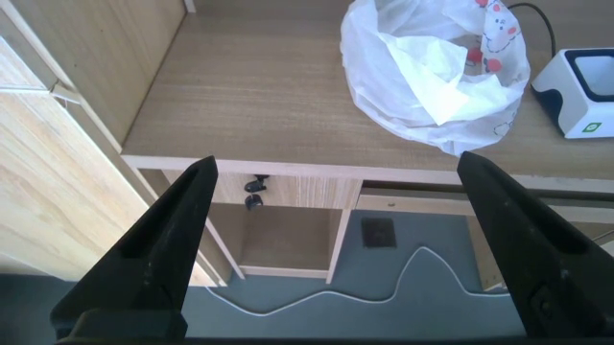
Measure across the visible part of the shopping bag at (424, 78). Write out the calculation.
True size ≈ 24.7 cm
Edges: (346, 78), (529, 78)
Size in pixels = 529 − 346 = 183 px
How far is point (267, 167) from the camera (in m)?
0.391
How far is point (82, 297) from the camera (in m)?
0.068
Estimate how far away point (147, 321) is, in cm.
6.4
